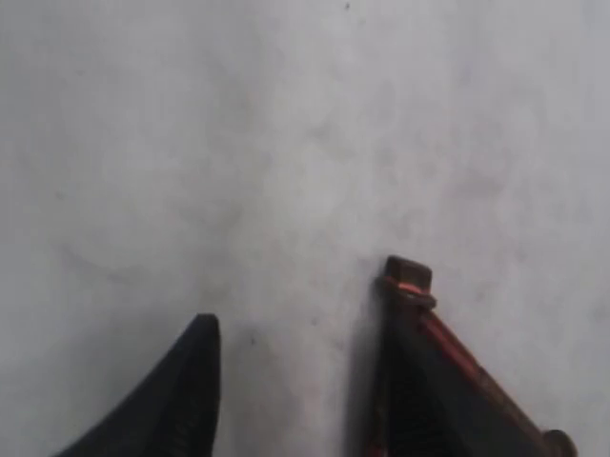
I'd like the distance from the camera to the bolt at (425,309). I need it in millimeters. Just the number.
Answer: 138
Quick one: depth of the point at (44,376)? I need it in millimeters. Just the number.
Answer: 132
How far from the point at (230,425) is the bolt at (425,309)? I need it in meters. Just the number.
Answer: 0.065
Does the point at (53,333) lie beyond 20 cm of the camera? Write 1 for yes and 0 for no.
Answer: 0
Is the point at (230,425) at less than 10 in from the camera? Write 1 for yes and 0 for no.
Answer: 1
